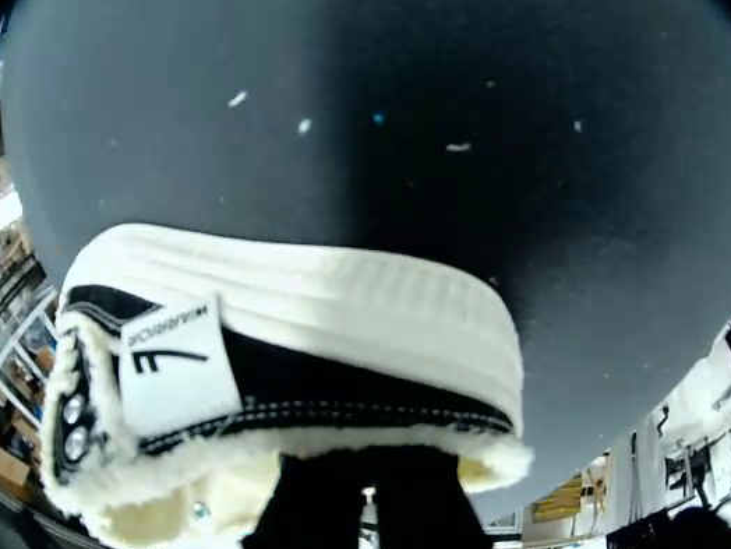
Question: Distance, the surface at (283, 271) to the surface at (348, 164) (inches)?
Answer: 1.4 inches.

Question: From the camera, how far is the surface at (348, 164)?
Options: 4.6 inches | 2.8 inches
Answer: 2.8 inches

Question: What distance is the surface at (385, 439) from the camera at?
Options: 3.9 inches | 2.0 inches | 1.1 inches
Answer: 2.0 inches

